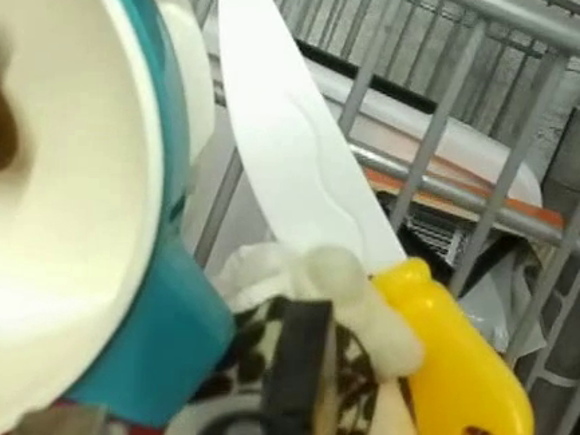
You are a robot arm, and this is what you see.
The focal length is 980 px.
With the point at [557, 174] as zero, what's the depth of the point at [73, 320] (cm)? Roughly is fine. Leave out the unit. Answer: -54
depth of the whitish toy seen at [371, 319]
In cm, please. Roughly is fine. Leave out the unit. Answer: 22
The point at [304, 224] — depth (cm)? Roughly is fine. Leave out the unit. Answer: 23
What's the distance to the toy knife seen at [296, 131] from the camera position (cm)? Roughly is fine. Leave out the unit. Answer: 23
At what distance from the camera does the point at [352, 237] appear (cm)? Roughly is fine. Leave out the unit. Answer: 23
